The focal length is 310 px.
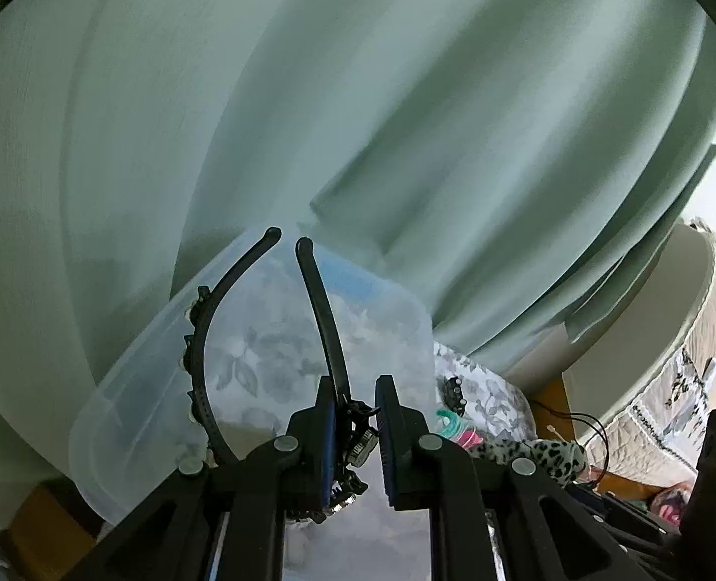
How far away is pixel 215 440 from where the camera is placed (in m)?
0.11

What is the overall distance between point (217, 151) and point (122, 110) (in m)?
0.20

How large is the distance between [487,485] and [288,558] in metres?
0.26

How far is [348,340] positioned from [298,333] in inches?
4.14

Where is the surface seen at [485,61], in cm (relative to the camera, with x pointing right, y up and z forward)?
(15.8, 28.6, 27.7)

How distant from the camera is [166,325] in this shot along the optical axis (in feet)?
0.55

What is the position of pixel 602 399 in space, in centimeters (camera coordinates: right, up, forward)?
(46.2, -19.6, 41.3)

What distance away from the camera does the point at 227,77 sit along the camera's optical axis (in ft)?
0.57

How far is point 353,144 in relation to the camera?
38.4 cm

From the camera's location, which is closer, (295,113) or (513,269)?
(295,113)

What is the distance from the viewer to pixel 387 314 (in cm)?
34.1

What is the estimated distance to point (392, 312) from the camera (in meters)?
0.34

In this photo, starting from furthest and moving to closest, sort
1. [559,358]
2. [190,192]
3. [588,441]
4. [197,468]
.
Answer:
1. [559,358]
2. [588,441]
3. [190,192]
4. [197,468]

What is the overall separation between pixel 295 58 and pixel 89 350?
0.37 metres

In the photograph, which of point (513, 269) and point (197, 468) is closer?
point (197, 468)

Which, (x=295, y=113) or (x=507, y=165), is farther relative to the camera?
(x=507, y=165)

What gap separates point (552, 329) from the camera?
524mm

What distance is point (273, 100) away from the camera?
0.942ft

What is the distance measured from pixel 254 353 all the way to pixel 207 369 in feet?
0.22

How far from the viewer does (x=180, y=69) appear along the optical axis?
0.14 meters

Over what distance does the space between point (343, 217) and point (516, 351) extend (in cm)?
43.3

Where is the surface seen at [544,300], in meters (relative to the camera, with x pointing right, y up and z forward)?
(0.331, -0.014, 0.475)

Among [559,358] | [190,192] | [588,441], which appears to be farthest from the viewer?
[559,358]
